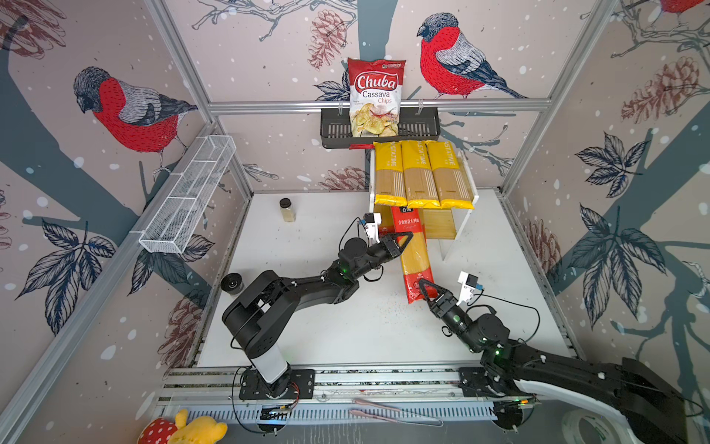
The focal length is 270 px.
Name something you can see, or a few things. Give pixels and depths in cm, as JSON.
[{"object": "Chuba cassava chips bag", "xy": [371, 117], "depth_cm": 89.1}, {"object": "small spice jar black lid", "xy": [288, 214], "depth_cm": 108.9}]
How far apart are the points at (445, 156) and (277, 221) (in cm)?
71.1
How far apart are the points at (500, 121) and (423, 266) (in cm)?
67.5
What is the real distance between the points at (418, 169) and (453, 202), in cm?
14.9
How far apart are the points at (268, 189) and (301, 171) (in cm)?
19.8
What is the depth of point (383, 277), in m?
0.744
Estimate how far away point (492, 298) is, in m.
0.693
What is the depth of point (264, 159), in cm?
114.7
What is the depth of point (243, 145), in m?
1.086
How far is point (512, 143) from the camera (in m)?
1.087
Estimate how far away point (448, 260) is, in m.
0.992
